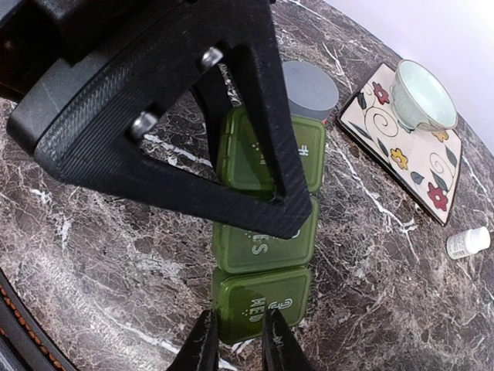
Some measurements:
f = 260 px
**Question:** Counting pixel columns from the left edge, does the bottle seen at <465, 243> come before the middle column?
**Answer:** No

**Question:** Swiping the bottle seen at <465, 243> toward the gripper: right or left, from the camera's view?
**Answer:** Left

